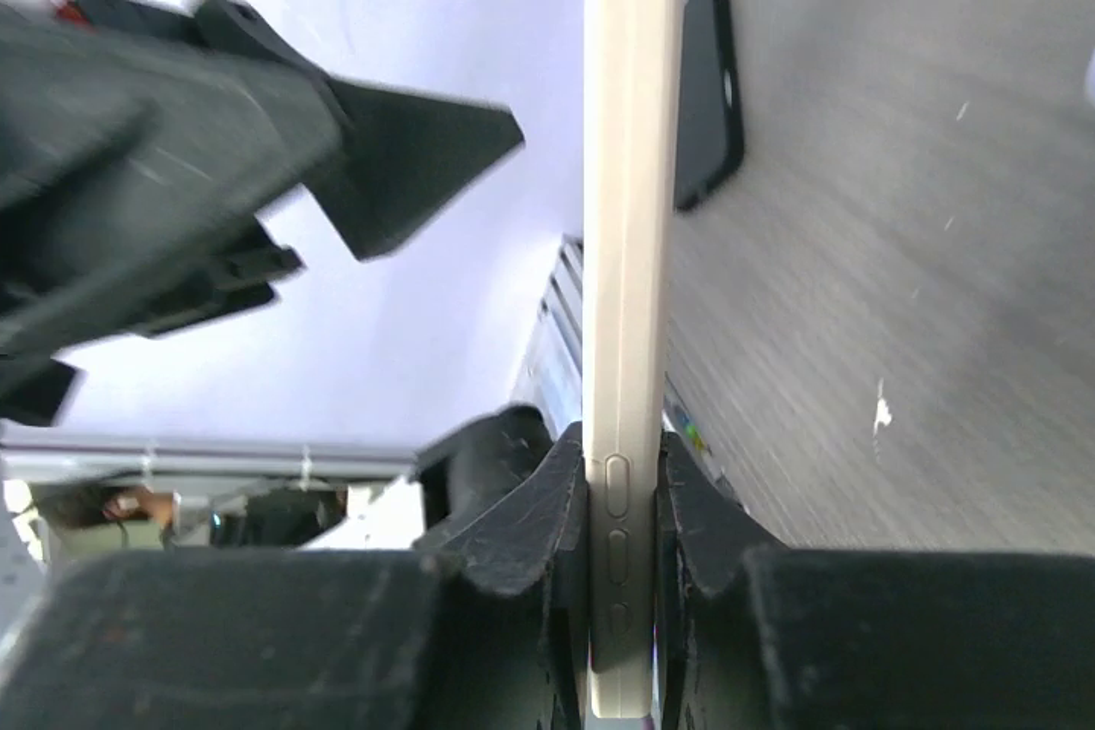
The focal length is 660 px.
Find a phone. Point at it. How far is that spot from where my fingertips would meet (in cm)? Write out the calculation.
Where the fingertips would meet: at (624, 442), depth ~ 14.9 cm
Phone: at (622, 502), depth ~ 10.6 cm
Forward = object depth - fingertip depth = 10.6 - 14.9 = -4.3 cm
Right of the fingertips ~ 0.1 cm
Down from the fingertips ~ 0.5 cm
Total distance = sqrt(forward**2 + right**2 + down**2) = sqrt((-4.3)**2 + 0.1**2 + 0.5**2) = 4.3 cm
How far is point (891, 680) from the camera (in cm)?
3.0
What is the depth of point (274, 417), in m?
0.642
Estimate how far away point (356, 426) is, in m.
0.684
